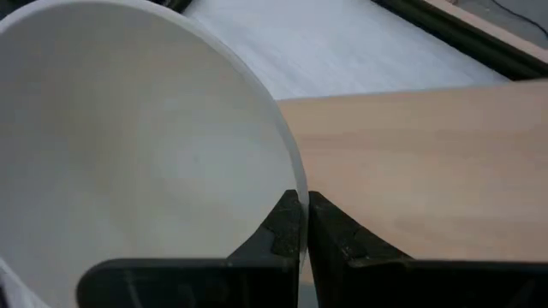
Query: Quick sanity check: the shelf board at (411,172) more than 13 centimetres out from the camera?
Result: yes
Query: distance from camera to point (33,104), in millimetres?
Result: 126 millimetres
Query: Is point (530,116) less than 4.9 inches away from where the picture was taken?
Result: no
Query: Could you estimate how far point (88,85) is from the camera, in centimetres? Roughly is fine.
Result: 13 centimetres
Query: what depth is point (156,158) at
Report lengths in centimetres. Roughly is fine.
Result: 15 centimetres
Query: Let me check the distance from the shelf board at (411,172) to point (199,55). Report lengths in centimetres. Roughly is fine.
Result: 23 centimetres
